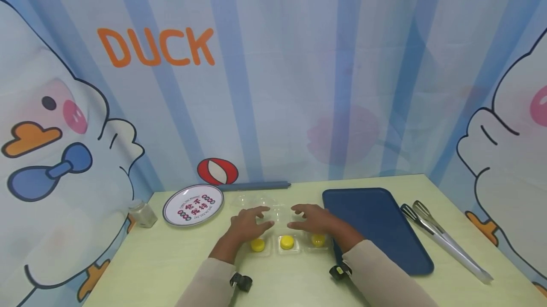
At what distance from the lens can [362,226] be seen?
61.6 cm

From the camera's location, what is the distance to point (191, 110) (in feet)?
2.058

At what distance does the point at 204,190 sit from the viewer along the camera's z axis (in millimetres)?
785

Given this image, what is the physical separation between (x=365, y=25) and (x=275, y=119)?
33.7 cm

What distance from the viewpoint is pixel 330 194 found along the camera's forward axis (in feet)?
2.417

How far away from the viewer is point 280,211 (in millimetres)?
677

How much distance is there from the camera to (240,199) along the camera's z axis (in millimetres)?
743

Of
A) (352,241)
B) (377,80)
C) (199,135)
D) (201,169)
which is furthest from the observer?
(201,169)

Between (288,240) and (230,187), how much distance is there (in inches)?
11.85

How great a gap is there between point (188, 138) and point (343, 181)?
56.4 centimetres

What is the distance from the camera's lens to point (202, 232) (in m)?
0.661

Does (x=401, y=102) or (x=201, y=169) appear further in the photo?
(x=201, y=169)

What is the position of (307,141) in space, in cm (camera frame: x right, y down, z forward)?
(10.4, -4.5, 70.2)

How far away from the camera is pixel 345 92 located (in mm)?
619

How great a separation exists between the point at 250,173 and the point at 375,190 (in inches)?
17.06

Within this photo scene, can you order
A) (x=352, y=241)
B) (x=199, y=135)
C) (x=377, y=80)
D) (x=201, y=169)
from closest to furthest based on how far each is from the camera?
(x=352, y=241) < (x=377, y=80) < (x=199, y=135) < (x=201, y=169)

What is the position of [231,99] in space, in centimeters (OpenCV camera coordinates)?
(-11.7, -16.6, 61.1)

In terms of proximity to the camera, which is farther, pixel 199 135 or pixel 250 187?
pixel 250 187

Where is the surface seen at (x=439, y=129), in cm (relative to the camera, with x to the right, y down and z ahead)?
(50.8, -8.2, 67.9)

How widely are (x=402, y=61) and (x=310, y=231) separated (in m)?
0.546

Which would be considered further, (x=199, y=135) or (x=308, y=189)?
(x=308, y=189)

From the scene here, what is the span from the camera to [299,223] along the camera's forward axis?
0.565 metres

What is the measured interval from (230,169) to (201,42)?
42.5 centimetres
